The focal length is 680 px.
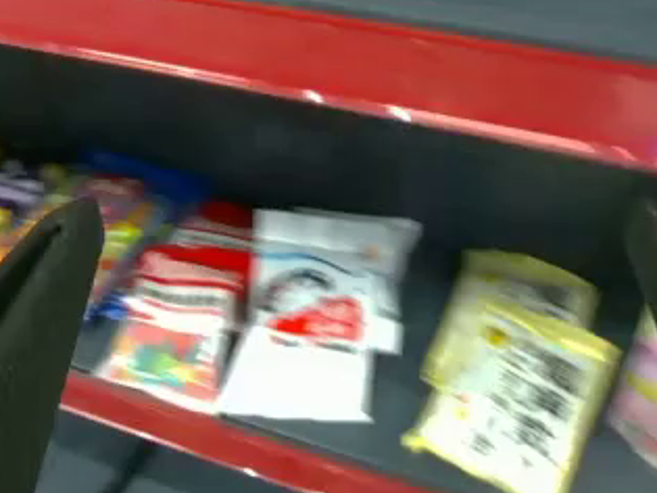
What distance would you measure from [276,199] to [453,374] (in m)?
0.323

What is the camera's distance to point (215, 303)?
2.249 feet

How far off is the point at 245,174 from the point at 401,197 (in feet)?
0.643

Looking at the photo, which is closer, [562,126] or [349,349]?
[562,126]

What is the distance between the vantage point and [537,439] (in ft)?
1.986

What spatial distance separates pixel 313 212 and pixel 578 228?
282mm

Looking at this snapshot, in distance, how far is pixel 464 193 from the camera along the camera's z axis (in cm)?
74.6

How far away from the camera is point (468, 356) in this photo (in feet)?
2.179

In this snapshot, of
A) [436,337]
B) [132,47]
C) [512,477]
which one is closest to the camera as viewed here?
[132,47]

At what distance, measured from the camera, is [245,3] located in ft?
1.082

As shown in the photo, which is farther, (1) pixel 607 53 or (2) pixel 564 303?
(2) pixel 564 303

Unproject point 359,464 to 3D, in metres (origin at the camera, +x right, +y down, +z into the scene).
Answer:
(0.028, 0.195, 0.614)

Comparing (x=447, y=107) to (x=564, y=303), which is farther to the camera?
(x=564, y=303)

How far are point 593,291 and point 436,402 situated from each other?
230 millimetres

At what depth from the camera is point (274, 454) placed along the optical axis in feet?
2.075

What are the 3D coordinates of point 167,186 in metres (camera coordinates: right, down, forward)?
(-0.192, -0.071, 0.824)

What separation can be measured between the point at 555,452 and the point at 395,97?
16.15 inches

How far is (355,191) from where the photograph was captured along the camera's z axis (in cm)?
79.8

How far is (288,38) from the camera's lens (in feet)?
1.065

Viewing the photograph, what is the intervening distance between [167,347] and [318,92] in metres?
0.416

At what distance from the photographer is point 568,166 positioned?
680 millimetres

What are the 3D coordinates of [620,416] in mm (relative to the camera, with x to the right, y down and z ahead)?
(260, 152, 619)

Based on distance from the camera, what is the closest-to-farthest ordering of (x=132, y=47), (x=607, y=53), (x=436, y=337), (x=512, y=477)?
(x=607, y=53) → (x=132, y=47) → (x=512, y=477) → (x=436, y=337)
